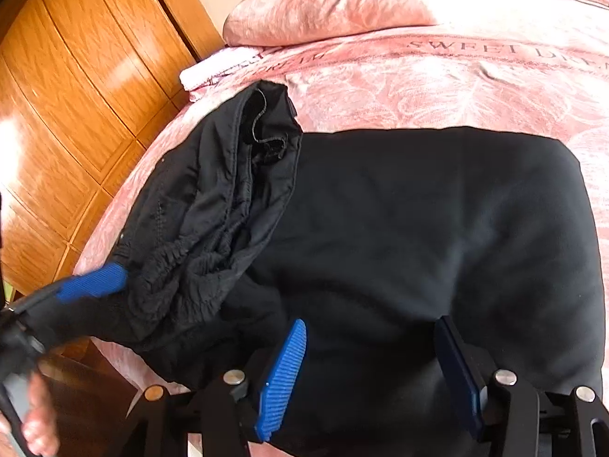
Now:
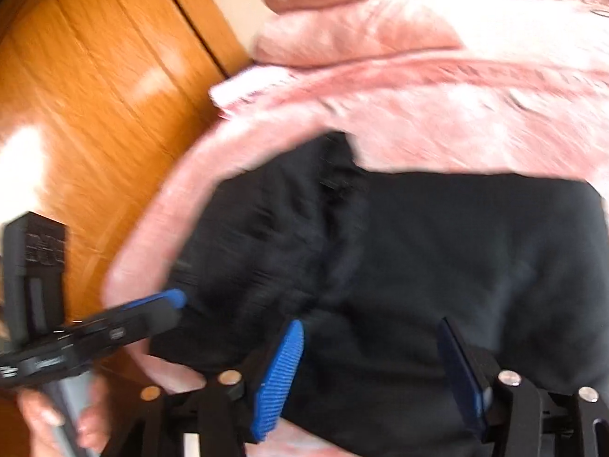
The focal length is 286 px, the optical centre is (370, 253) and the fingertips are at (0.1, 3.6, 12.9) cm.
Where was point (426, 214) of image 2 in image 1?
[368, 174]
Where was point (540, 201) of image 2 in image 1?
[503, 156]
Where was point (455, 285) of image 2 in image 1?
[400, 252]
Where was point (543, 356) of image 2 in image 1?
[512, 337]
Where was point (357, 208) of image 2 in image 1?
[289, 166]
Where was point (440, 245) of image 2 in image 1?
[383, 207]
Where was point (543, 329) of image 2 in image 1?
[509, 304]
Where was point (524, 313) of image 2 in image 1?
[485, 284]
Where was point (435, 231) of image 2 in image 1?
[379, 193]
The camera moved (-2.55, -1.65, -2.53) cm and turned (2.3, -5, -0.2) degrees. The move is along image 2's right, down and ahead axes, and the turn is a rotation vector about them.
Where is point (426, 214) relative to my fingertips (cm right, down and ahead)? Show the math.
Match in image 1: (368, 174)
Lens distortion: small
Corrected for the turn = (368, 174) rotated by (-2.3, 5, 0.2) degrees = (393, 186)
Shift in x = 393 − 426 = -33 px
Pixels from centre = 393 − 370 = 23 px
Depth = (focal length × move right − pixels from centre × move ahead) ÷ shift = (286 × (-2.55) − 23 × (-2.53)) ÷ (-33) = (-729.3 − (-58.19)) ÷ (-33) = -671.11 ÷ (-33) = 20.3 cm
Right of the camera = (x − centre x) × depth ÷ focal length = (426 − 370) × 20.3 ÷ 286 = 4.0 cm
Down from the camera = (y − centre y) × depth ÷ focal length = (214 − 253) × 20.3 ÷ 286 = -2.8 cm
From the fingertips = (right, down, depth) − fingertips = (4.0, -2.8, 20.3) − (0.1, 3.6, 12.9) = (3.9, -6.4, 7.4) cm
Between the fingers? no
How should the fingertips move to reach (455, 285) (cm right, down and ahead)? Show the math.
Match in image 1: (400, 252)
Lens distortion: too large to triangulate
Estimated depth ≈ 18.3 cm
Right of the camera ≈ 5.6 cm
Down from the camera ≈ 2.2 cm
From the fingertips = (right, down, depth) − fingertips = (5.6, 2.2, 18.3) − (0.1, 3.6, 12.9) = (5.5, -1.4, 5.4) cm
Between the fingers? no
